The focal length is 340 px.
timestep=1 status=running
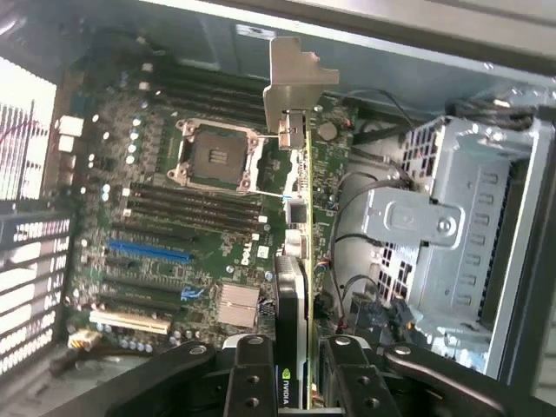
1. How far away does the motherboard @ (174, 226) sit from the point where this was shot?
Approximately 0.380 m
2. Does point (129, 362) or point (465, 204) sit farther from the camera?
Point (129, 362)
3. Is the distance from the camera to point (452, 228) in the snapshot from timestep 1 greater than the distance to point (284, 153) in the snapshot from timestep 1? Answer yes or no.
No
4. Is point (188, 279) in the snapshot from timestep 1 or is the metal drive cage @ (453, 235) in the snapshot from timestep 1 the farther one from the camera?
Point (188, 279) in the snapshot from timestep 1
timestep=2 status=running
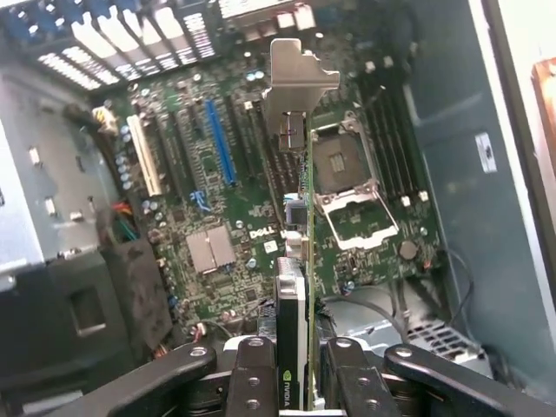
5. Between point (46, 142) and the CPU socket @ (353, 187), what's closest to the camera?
Point (46, 142)
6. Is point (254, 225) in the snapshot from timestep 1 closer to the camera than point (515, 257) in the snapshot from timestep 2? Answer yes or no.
No
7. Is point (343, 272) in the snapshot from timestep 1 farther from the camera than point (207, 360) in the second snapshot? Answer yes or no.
Yes
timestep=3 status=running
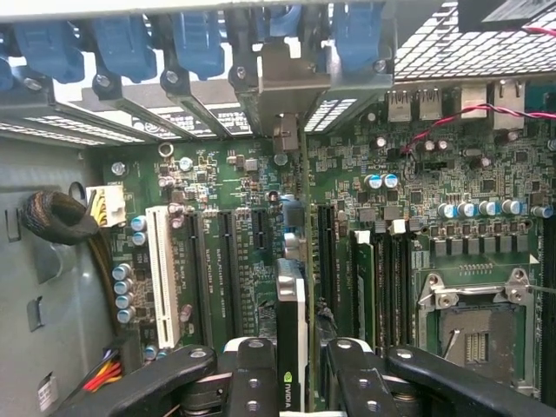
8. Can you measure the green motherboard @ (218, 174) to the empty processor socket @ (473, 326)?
Approximately 0.191 m
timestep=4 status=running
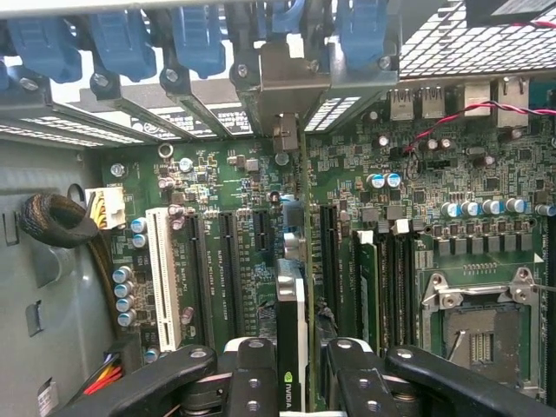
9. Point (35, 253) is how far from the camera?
Approximately 0.157 m
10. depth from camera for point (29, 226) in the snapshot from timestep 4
Approximately 0.146 m
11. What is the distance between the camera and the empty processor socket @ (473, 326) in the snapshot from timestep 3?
Approximately 0.220 m
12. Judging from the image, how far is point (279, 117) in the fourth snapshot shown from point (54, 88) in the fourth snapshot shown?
Approximately 0.074 m
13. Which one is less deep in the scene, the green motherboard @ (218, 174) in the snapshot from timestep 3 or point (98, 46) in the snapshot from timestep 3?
Point (98, 46) in the snapshot from timestep 3
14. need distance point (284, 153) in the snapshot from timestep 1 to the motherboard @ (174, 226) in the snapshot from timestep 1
Approximately 0.147 m
